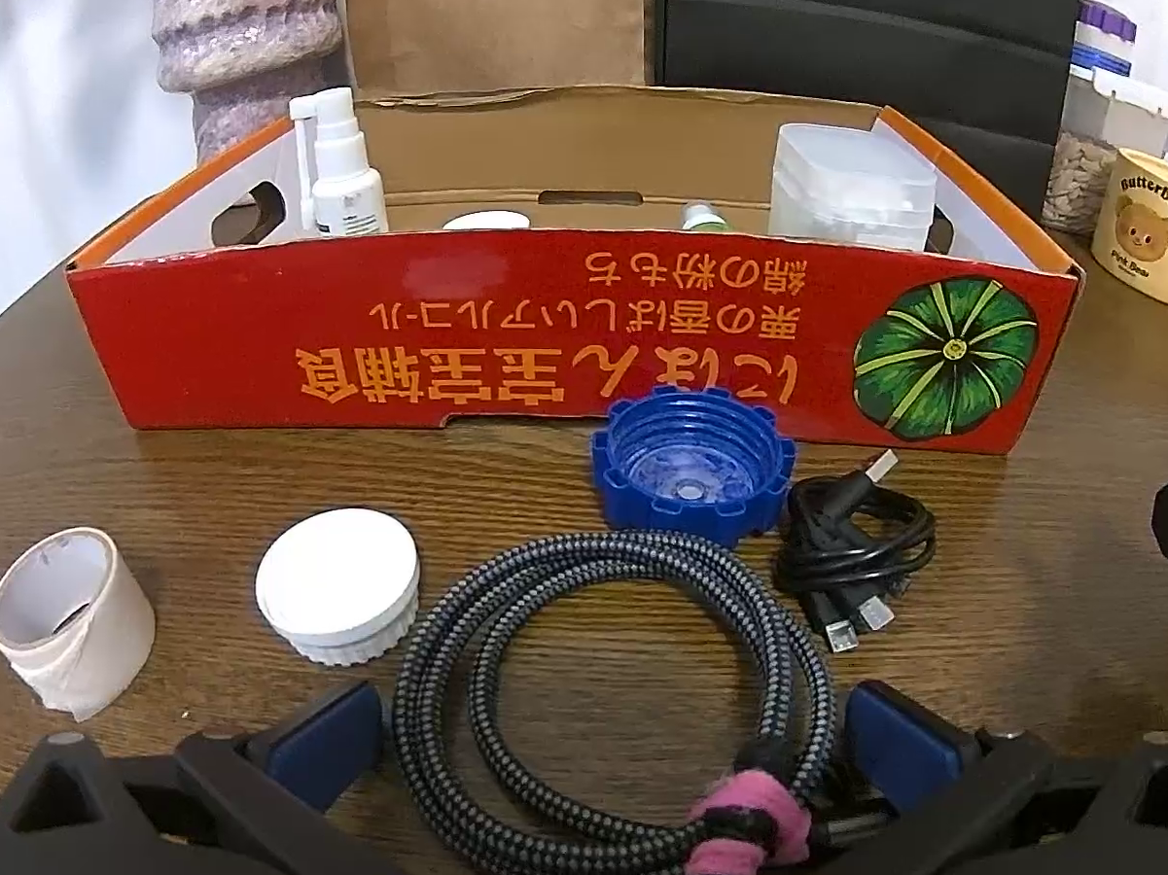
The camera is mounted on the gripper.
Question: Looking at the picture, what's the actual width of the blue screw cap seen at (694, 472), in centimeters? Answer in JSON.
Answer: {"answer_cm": 5.5}

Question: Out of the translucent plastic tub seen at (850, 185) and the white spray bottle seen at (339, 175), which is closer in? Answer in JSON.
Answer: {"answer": "translucent plastic tub"}

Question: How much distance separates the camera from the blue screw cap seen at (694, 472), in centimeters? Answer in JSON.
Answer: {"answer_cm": 19.7}

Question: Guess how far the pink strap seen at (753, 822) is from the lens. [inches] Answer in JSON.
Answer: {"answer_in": 4.5}

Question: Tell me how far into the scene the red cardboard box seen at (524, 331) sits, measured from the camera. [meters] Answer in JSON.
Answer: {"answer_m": 0.202}

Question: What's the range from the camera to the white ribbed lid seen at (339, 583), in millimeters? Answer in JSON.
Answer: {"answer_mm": 164}

